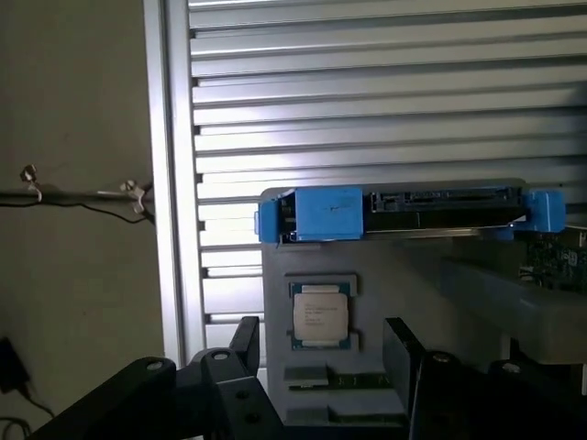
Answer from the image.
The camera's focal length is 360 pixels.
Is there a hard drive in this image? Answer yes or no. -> Yes.
